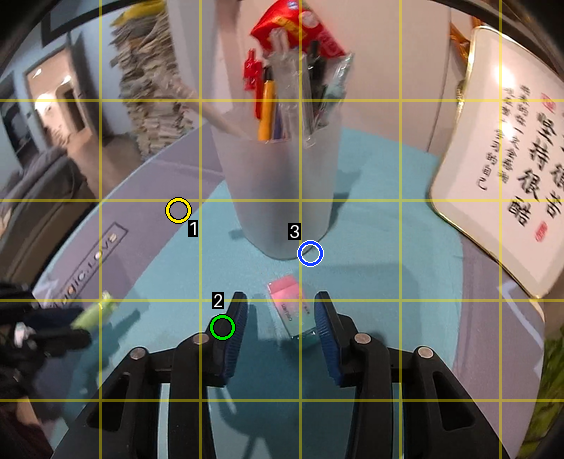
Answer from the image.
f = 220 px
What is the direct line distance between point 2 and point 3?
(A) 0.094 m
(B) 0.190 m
A
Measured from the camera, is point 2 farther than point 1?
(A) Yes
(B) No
B
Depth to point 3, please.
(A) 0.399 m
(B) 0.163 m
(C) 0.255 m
B
